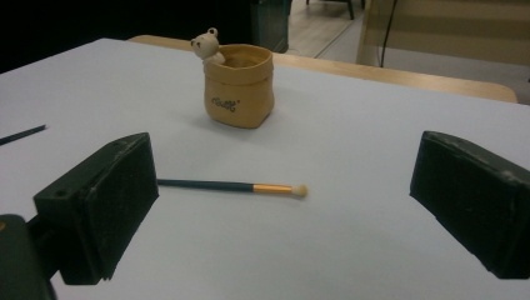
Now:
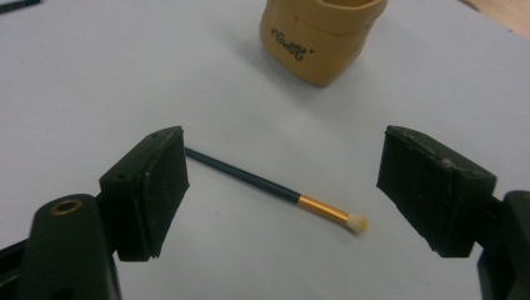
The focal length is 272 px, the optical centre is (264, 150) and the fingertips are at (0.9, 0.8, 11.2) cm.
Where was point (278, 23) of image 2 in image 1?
[214, 93]
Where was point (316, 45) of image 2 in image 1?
[240, 96]
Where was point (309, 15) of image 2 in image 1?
[229, 78]
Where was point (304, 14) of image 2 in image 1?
[226, 79]
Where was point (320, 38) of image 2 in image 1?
[240, 90]
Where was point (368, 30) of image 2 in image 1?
[269, 83]
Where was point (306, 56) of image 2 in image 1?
[237, 106]
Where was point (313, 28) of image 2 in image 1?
[234, 85]
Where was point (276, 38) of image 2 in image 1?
[215, 103]
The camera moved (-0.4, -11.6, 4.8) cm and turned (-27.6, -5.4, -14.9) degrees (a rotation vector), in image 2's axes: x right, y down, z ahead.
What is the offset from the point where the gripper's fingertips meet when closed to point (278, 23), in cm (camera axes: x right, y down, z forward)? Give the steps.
Same point in image 1: (214, 93)
Lens distortion: small
Without the rotation = (214, 93) rotated by (27.6, 5.4, 14.9) degrees = (271, -82)
Shift in y = -82 - 23 = -105 px
Pixels from centre = -82 - 150 = -232 px
Depth = (focal length * move down - pixels from centre * move ahead) / shift = (272 * (-11.6) - (-232) * 4.8) / (-105) = (-3155.2 - (-1113.6)) / (-105) = -2041.6 / (-105) = 19.4 cm
Right of the camera = (x - centre x) * depth / focal length = (278 - 264) * 19.4 / 272 = 1.0 cm
Down from the camera = (y - centre y) * depth / focal length = (23 - 150) * 19.4 / 272 = -9.1 cm
From the fingertips = (right, down, depth) - fingertips = (1.0, -9.1, 19.4) - (0.9, 0.8, 11.2) = (0.1, -9.9, 8.2) cm
Would the fingertips close on that exact spot? no
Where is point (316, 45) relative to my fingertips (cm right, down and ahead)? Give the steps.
Same point in image 1: (240, 96)
Lens distortion: small
Without the rotation = (240, 96) rotated by (27.6, 5.4, 14.9) degrees = (302, -69)
Shift in y = -69 - 45 = -114 px
Pixels from centre = -69 - 150 = -219 px
Depth = (focal length * move down - pixels from centre * move ahead) / shift = (272 * (-11.6) - (-219) * 4.8) / (-114) = (-3155.2 - (-1051.2)) / (-114) = -2104 / (-114) = 18.5 cm
Right of the camera = (x - centre x) * depth / focal length = (316 - 264) * 18.5 / 272 = 3.5 cm
Down from the camera = (y - centre y) * depth / focal length = (45 - 150) * 18.5 / 272 = -7.1 cm
From the fingertips = (right, down, depth) - fingertips = (3.5, -7.1, 18.5) - (0.9, 0.8, 11.2) = (2.6, -7.9, 7.3) cm
Would the fingertips close on that exact spot? no
